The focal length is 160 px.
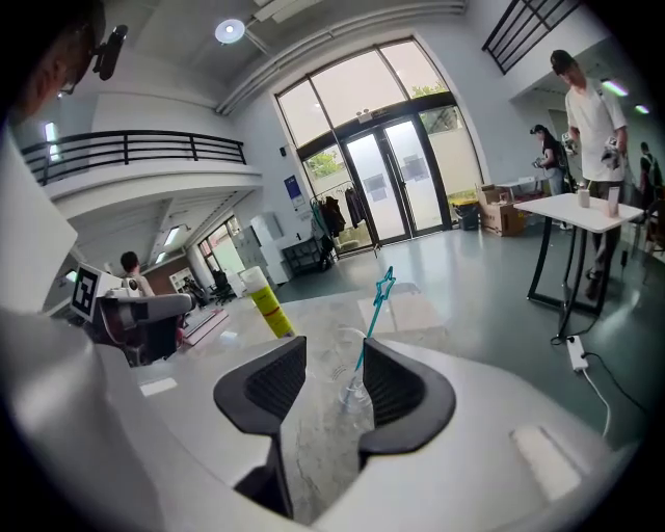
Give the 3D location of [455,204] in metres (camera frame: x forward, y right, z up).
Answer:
(2.407, 2.251, 1.085)

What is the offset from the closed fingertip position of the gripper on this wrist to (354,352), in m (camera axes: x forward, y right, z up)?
(0.221, 0.052, -0.154)

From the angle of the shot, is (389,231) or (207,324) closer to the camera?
(207,324)

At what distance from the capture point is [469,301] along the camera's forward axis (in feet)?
3.54

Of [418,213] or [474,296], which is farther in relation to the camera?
[418,213]

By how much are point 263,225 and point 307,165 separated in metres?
1.64

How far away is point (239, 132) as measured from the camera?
2.87 meters

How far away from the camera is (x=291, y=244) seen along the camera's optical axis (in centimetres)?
346.7

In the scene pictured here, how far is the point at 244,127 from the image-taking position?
9.137 ft

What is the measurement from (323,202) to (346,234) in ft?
3.03

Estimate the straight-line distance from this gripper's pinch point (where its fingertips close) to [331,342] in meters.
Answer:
0.32

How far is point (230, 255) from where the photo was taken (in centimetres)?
478.8

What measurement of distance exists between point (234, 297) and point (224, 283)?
2.124 ft

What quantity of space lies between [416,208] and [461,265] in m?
1.68

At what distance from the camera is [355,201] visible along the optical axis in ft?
9.10

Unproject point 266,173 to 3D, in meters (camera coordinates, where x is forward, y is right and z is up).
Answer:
(3.119, -1.559, 2.032)

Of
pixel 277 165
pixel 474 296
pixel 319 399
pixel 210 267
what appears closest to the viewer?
pixel 319 399

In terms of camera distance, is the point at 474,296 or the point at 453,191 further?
the point at 453,191

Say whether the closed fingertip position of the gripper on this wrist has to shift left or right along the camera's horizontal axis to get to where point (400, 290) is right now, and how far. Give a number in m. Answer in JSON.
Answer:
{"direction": "right", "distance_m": 0.220}

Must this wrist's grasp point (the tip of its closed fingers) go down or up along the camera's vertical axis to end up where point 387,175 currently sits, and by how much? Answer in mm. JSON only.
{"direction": "up", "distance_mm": 1767}

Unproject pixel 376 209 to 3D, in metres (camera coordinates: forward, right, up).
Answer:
(3.087, 0.858, 1.093)

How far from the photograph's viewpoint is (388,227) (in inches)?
124.30

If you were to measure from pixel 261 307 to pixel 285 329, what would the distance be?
0.10 meters

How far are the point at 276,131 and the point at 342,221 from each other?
2.48m

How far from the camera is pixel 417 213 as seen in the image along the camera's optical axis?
286.8 centimetres

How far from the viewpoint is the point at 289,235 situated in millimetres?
3565

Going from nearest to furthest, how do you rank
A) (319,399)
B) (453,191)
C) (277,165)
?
(319,399) → (453,191) → (277,165)
